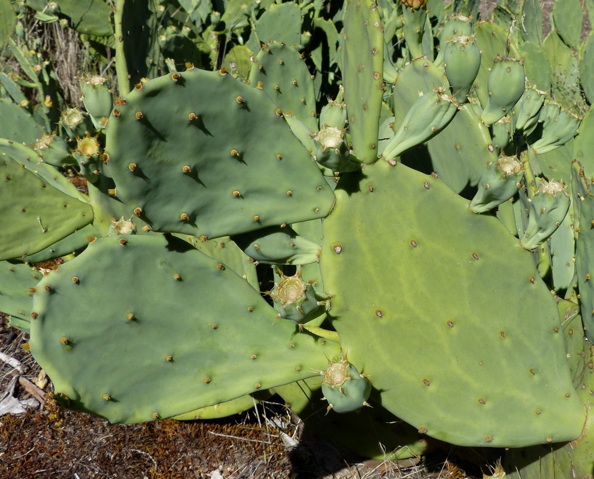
[request] Distance between the green cactus pad at pixel [161, 332] and point [336, 196] please
[reply] 19.1 cm
[request] What's the camera depth reading for the green cactus pad at pixel [161, 332]?
[reply] 70.4 cm
[request] What's the depth of point [427, 212] in this frame?
[reply] 69.8 cm
[request] How far back from the lens is the cactus fruit at pixel [545, 213]?
[reply] 67.6 cm
[request] Has point [268, 199] got more than 40 cm of space between it and the camera? Yes or no?
[reply] yes
[request] What's the range from the camera to point [336, 196]?
[reply] 69.7 cm
[request] Tell me the distance from the viewpoint to point [47, 322].
[reply] 65.8 cm
[request] How far does point [268, 199] sit from the cactus fruit at pixel [545, 213]?
[reply] 23.2 cm
